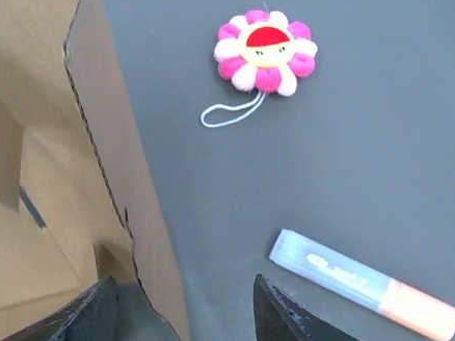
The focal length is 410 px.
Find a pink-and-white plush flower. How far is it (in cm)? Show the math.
Location: (263, 51)
Opposite edges: (216, 45), (314, 58)
Span in pixels = √((314 - 216)² + (58 - 45)²) = 99 px
Real span ≈ 6.8 cm
Depth = focal length · real span / span in pixels = 410 · 6.8 / 99 = 28.2 cm
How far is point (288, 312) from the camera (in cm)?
11.0
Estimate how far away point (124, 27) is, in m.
0.301
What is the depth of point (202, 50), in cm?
29.6
